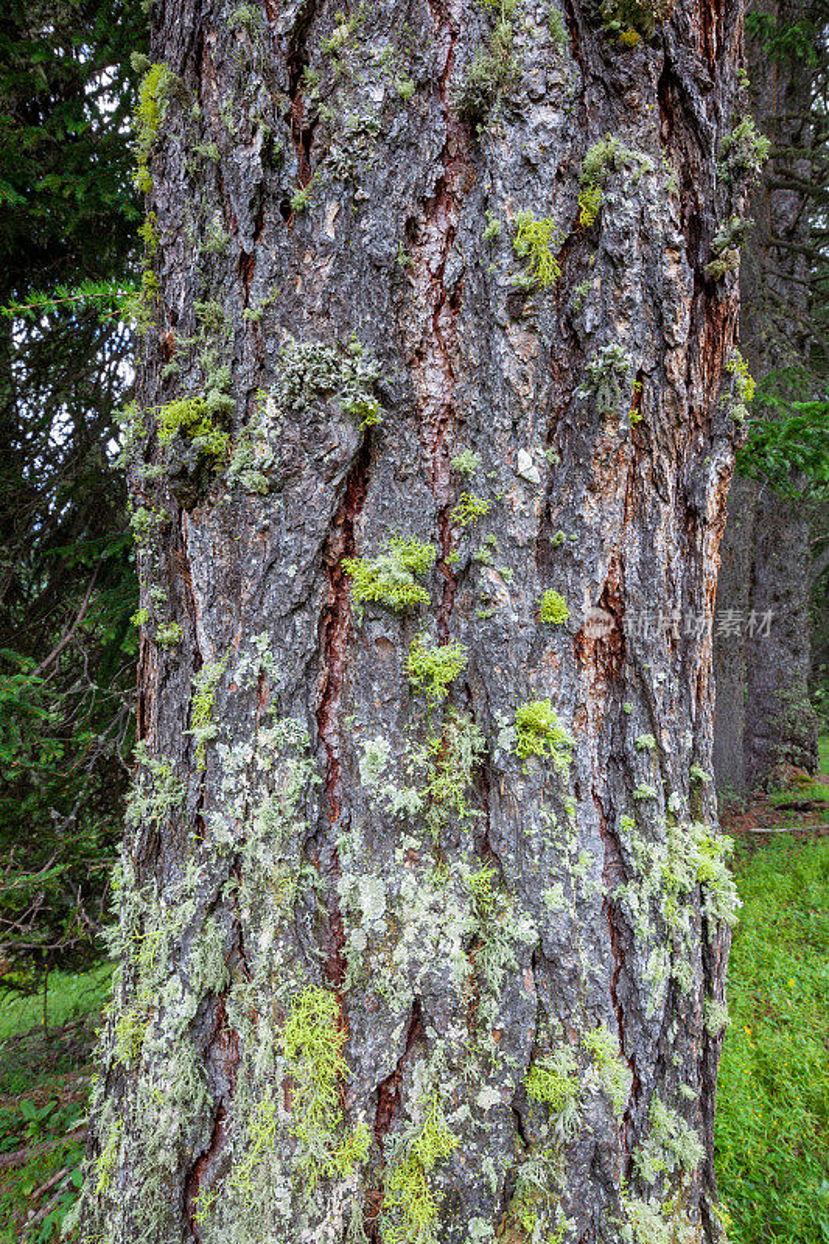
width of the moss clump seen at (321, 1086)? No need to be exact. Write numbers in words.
six centimetres
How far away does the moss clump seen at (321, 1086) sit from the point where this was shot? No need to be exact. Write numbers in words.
seventy-four centimetres
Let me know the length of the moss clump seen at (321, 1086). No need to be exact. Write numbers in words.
nineteen centimetres
